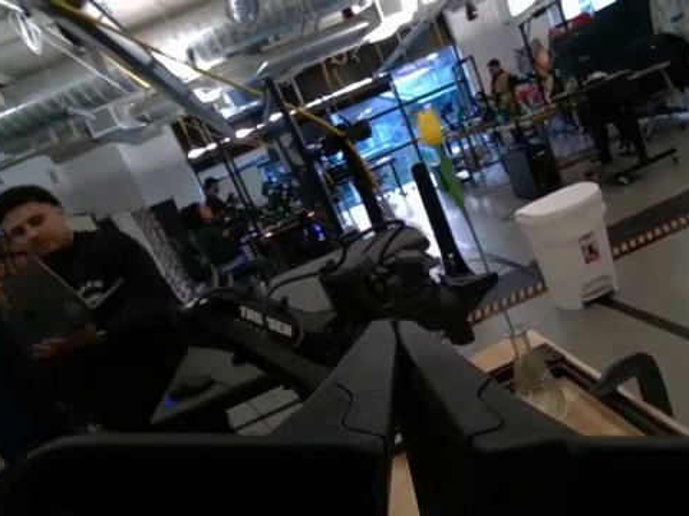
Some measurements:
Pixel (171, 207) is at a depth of 5.20 m.
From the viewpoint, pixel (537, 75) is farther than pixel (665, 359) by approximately 2.91 m.
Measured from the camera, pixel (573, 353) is 2.20 m away.
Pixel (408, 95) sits 5.46 m from the camera.
